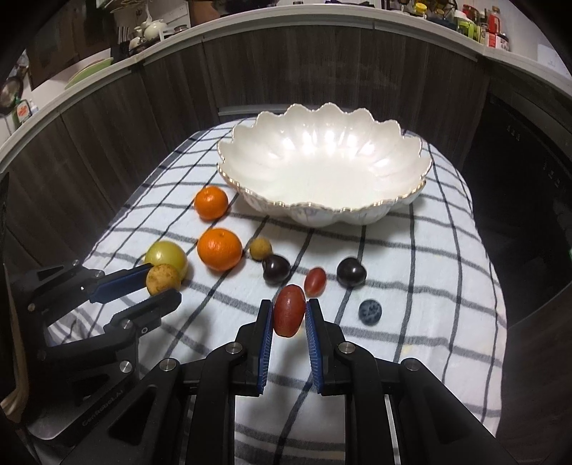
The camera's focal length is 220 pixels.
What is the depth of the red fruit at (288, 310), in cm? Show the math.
True size ≈ 2.9 cm
Opposite edges: (282, 336), (295, 285)
Size in the image = √((295 − 282)² + (336 − 285)²) = 53 px
Distance = focal length × true size / size in the image = 220 × 2.9 / 53 = 12.0 cm
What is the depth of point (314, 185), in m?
0.291
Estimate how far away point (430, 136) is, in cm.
59.8
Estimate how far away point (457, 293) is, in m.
0.177
